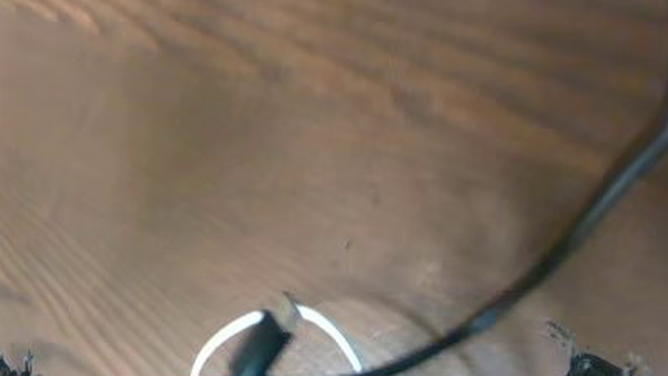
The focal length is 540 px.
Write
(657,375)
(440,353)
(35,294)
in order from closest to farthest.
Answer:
(657,375) → (440,353) → (35,294)

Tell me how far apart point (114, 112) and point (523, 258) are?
0.857 feet

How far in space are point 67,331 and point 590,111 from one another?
291mm

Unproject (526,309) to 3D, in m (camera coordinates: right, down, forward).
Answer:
(0.067, 0.043, 0.194)

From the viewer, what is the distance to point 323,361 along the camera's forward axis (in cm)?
22.4

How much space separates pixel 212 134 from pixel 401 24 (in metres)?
0.112

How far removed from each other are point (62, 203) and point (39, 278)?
5.1cm

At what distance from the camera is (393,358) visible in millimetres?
211

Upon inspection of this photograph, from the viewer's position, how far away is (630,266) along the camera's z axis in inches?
7.26

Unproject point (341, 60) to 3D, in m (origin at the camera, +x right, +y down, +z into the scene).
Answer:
(0.003, -0.060, 0.263)

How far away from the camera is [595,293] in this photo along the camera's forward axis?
186mm

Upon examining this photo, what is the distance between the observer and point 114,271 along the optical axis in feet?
0.979

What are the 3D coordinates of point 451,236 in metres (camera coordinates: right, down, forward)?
(0.045, 0.019, 0.214)

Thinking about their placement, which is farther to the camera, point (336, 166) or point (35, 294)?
point (35, 294)

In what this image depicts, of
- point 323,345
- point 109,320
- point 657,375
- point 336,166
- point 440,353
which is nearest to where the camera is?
point 657,375

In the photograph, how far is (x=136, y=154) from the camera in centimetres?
31.7

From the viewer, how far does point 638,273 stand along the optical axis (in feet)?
0.599

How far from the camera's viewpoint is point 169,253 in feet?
0.927

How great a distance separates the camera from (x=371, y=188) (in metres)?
0.237

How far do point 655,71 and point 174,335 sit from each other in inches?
9.10

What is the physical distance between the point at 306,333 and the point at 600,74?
150mm

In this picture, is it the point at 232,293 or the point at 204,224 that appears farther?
the point at 204,224
